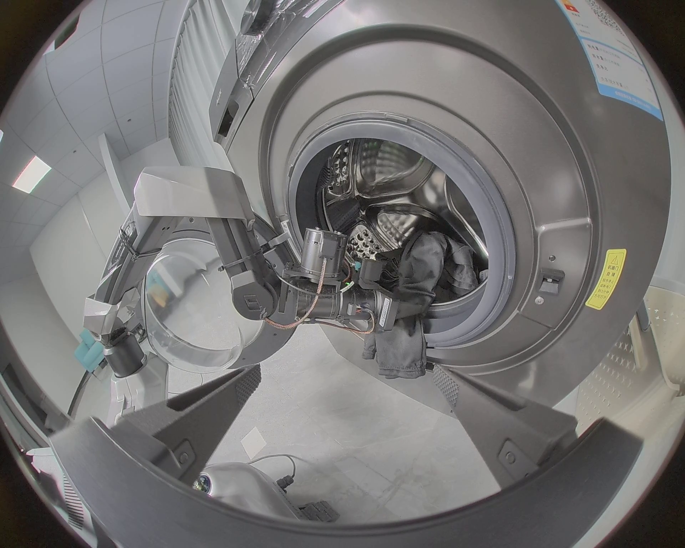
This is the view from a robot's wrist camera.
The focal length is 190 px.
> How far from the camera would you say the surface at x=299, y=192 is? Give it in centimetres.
25.5 centimetres
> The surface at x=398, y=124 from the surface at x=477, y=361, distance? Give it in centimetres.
28.7 centimetres
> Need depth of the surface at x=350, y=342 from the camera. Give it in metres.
0.480 metres
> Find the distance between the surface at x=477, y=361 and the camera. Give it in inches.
8.0 inches
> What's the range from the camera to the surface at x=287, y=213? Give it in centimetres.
30.1 centimetres
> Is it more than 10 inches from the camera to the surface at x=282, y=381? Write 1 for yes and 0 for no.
1
